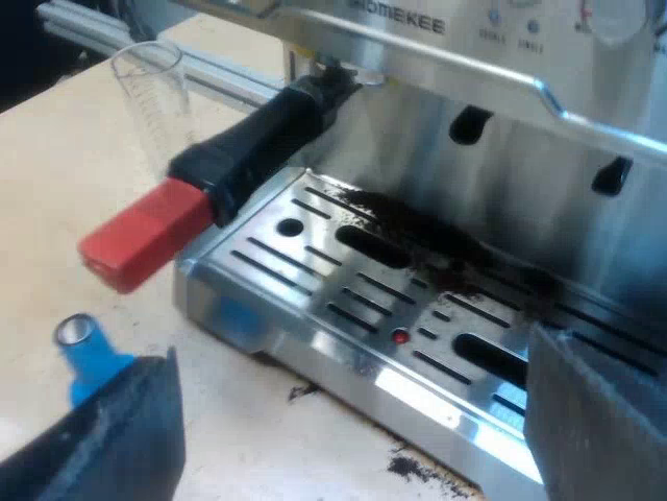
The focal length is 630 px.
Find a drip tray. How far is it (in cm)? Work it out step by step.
Pixel: (299, 286)
Edges: (348, 402), (435, 255)
Size in pixels = sqrt((435 - 348)**2 + (402 - 255)**2) = 171 px
True size ~ 11.1 cm
Depth = focal length * true size / size in pixels = 630 * 11.1 / 171 = 40.9 cm
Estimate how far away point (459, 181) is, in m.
0.401
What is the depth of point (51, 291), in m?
0.477
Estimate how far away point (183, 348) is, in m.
0.437
